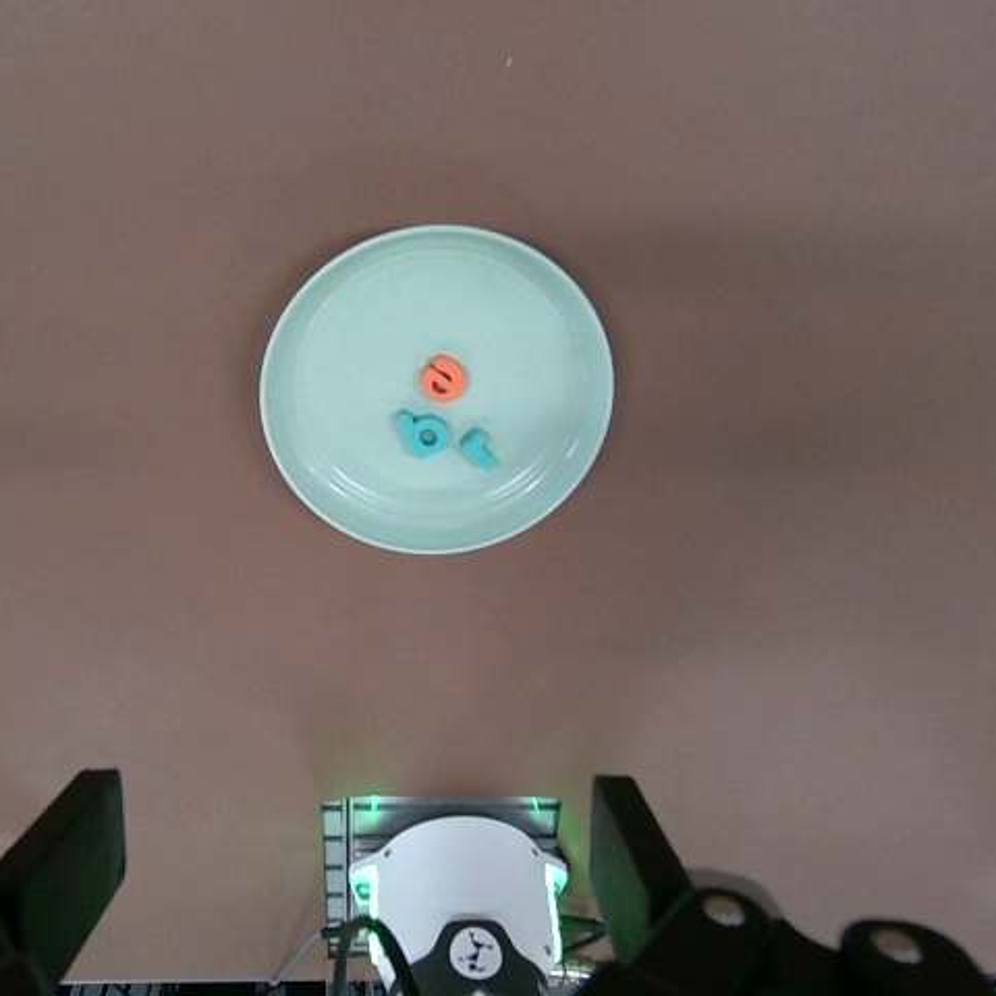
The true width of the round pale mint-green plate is 19.5 cm.
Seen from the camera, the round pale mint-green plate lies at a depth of 44.0 cm.
